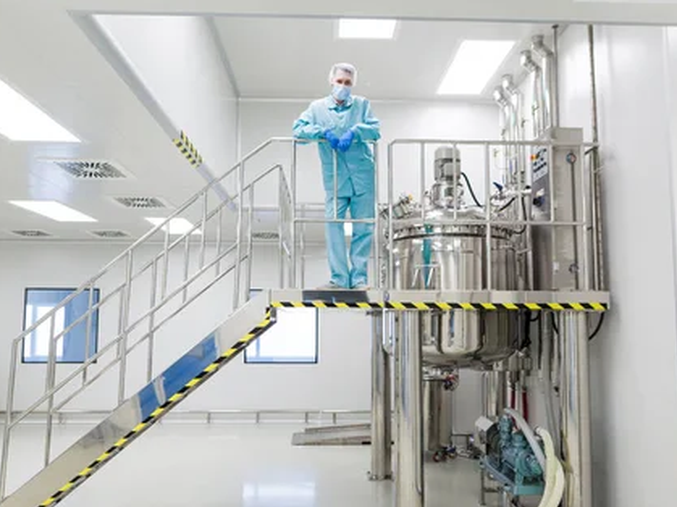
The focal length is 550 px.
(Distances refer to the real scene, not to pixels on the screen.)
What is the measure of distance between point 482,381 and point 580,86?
12.9ft

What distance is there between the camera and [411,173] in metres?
7.53

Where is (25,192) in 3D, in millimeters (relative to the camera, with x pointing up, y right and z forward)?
(683, -3575, 6312)

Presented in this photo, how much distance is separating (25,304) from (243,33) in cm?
653

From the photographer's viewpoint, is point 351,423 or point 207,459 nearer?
point 207,459

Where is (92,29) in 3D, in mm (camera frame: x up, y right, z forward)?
(1225, -1348, 3081)

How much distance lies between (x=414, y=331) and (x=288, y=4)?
2.34 metres

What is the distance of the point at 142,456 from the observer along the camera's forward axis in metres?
6.80

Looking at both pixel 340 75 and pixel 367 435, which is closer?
pixel 340 75

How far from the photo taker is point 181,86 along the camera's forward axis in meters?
4.87

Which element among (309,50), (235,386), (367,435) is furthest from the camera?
(235,386)

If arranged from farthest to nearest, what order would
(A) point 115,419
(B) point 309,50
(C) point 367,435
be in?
(C) point 367,435 > (B) point 309,50 > (A) point 115,419

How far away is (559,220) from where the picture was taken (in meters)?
4.21

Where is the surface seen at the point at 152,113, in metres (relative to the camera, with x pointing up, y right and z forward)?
(1.03, -1.37, 4.11)

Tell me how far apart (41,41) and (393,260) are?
9.26 ft

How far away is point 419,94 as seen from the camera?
24.8 feet

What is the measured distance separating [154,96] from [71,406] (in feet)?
23.4

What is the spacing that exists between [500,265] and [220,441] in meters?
5.17

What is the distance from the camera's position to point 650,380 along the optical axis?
365 cm

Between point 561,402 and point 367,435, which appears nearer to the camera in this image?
point 561,402

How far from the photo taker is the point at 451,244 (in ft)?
13.7

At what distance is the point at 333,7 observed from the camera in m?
2.66

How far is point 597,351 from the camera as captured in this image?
435cm
